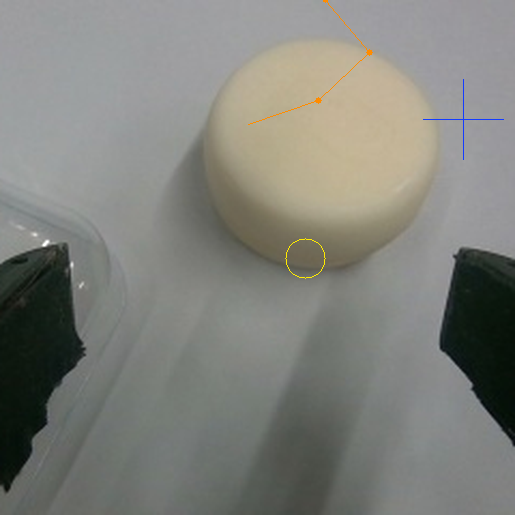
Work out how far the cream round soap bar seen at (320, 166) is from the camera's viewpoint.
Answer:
0.121 m
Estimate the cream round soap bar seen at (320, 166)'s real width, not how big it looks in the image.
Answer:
0.062 m
